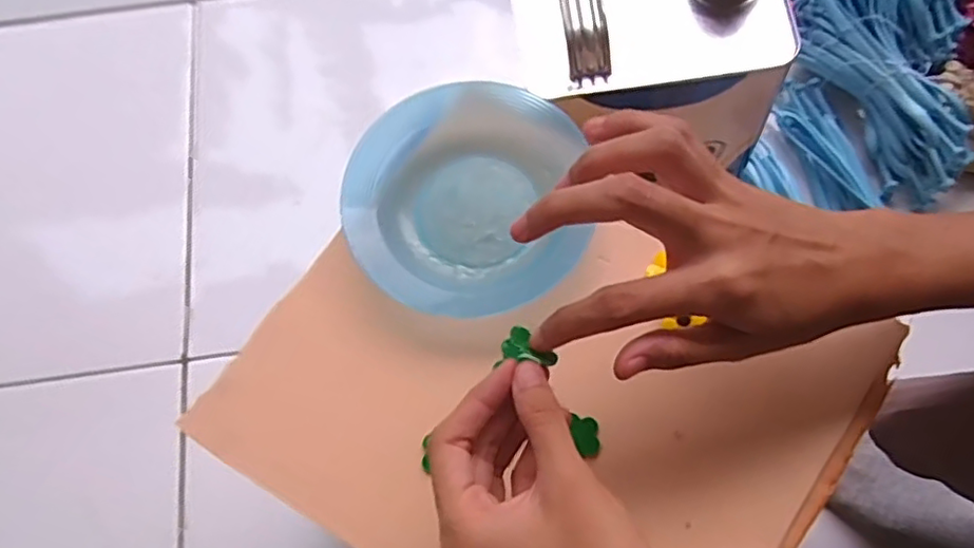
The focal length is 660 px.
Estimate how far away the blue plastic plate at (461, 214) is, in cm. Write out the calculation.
Opposite edges: (342, 225), (595, 226)
Physical size ≈ 13.5 cm
Apparent size = √((595 - 342)² + (226 - 225)²) = 253 px
Depth = focal length × physical size / apparent size = 660 × 13.5 / 253 = 35.2 cm
